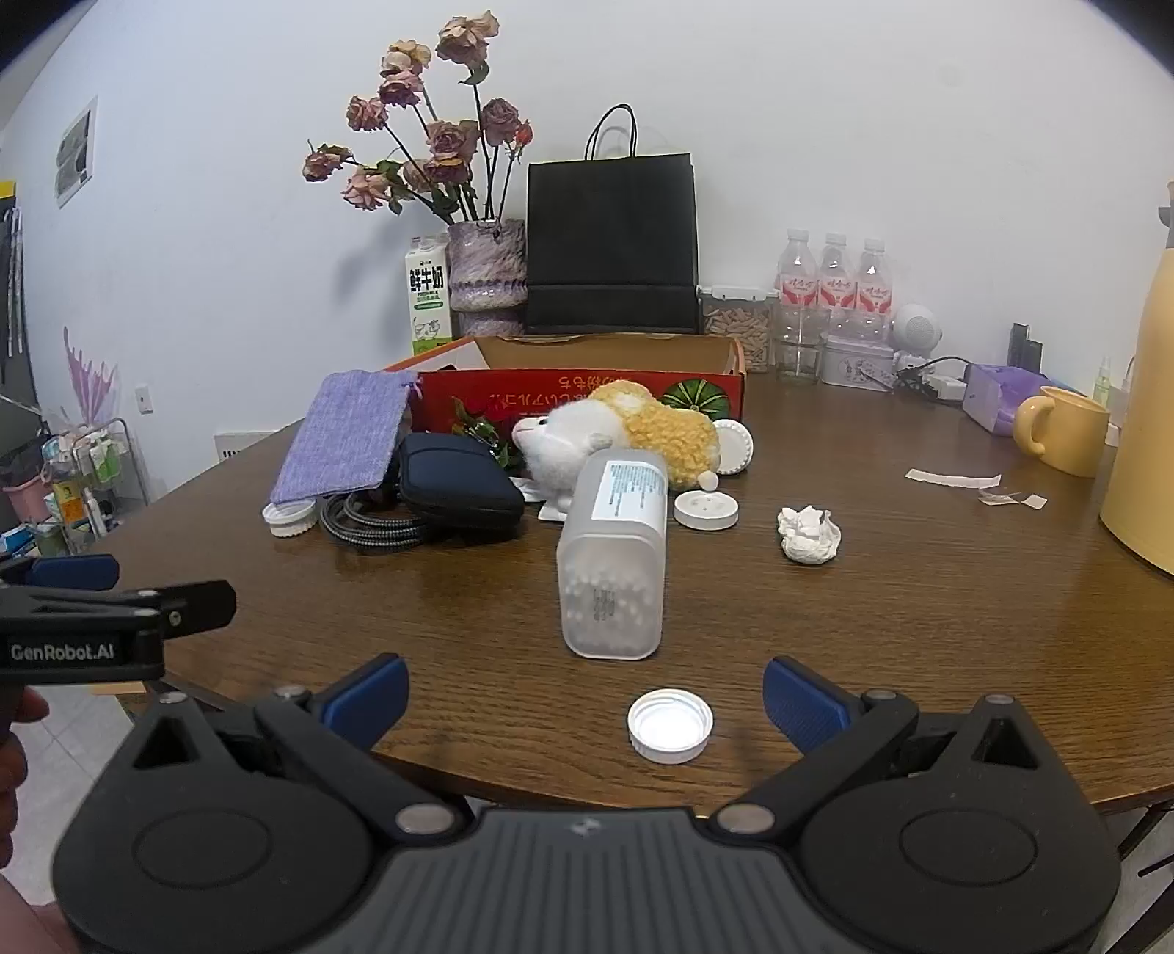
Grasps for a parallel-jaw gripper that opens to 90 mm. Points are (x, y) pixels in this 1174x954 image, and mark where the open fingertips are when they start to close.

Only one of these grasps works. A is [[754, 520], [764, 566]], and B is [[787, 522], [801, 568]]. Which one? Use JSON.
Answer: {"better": "B", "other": "misses"}

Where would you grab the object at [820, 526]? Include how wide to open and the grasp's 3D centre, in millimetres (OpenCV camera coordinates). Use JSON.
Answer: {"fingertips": [[760, 536], [855, 553]], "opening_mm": 58, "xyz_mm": [127, 8, 298]}

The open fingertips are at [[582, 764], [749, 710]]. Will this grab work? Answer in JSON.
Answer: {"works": true}

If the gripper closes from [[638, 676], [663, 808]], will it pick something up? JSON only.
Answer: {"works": false, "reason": "blocked"}

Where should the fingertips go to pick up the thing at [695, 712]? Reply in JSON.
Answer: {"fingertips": [[599, 727], [737, 738]]}

